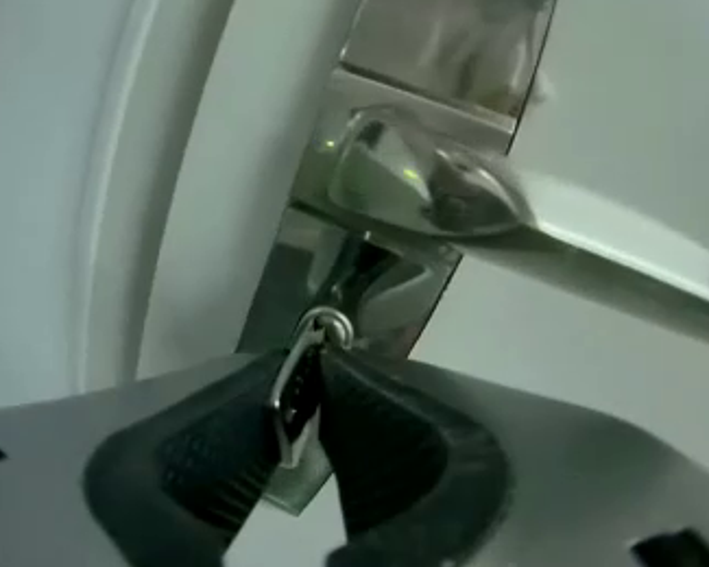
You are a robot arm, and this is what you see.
- the spot at pixel (487, 450) distance from lens: 2.5 inches
- the spot at pixel (77, 428) observed depth: 2.1 inches
- measured depth of the spot at pixel (428, 413): 3.0 inches
- depth at the spot at pixel (83, 417): 2.3 inches
- camera-to-spot at pixel (225, 404) distance: 3.0 inches
- the spot at pixel (234, 395) z distance from camera: 3.2 inches
